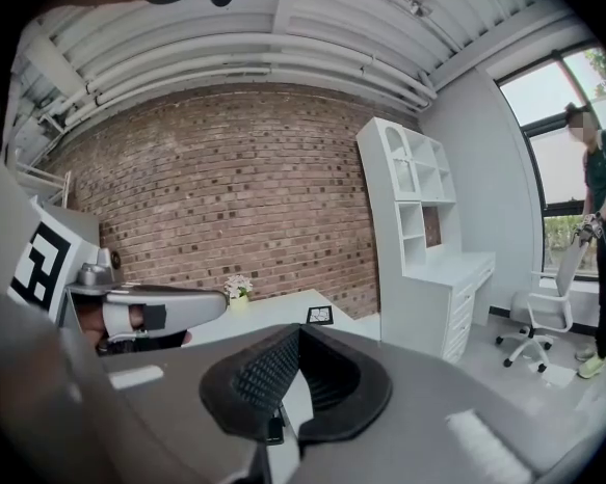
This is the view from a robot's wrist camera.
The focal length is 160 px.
Which of the surface at (x=442, y=214) and the surface at (x=216, y=328) is at the greater distance from the camera?
The surface at (x=442, y=214).
What's the z-distance of the surface at (x=284, y=280) from the camera?
103.3 cm.
i need the depth for the surface at (x=303, y=244)
107.2 cm.
Let me know the depth of the surface at (x=273, y=227).
102.2 cm.
Length of the straight line joining the surface at (x=273, y=227) and the surface at (x=442, y=214)?
168.7 cm.
What distance is the surface at (x=316, y=155) from the camera at?
111.3 cm.
Distance of the surface at (x=216, y=328) relative to the surface at (x=265, y=289)?
42.0 cm.
